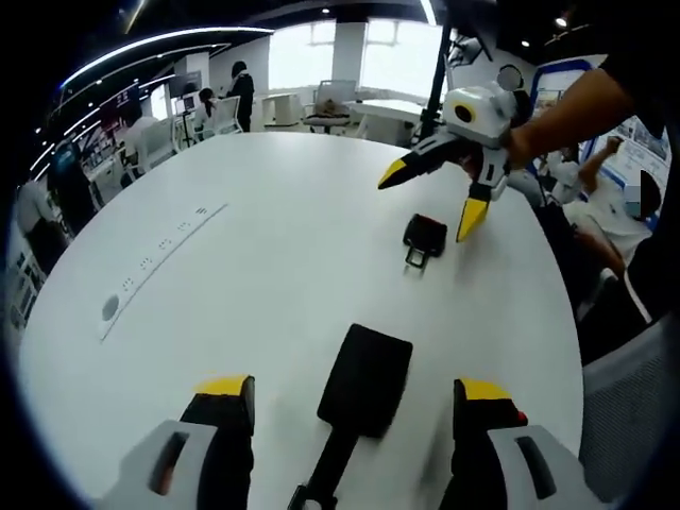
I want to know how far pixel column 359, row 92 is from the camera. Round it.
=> 2.78 m or so.
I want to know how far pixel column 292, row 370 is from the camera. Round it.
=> 0.16 m or so.
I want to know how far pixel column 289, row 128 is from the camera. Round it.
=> 3.12 m or so.
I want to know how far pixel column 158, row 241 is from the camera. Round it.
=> 0.25 m or so.
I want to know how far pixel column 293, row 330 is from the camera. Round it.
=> 0.18 m or so.
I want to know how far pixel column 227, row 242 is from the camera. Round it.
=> 0.25 m or so.
